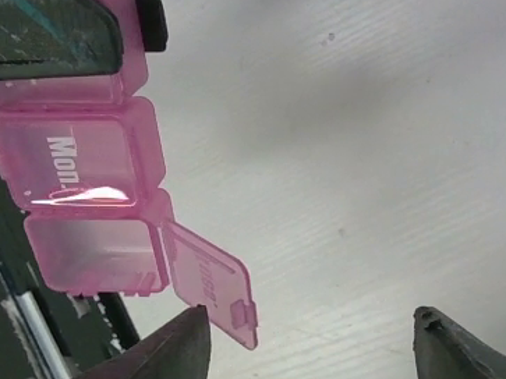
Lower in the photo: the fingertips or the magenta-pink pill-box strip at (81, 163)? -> the fingertips
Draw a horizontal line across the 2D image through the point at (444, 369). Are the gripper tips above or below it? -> above
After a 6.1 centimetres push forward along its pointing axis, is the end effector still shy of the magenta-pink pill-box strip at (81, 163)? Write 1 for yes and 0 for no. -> 0
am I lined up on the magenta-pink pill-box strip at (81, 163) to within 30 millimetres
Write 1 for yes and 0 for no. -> 0
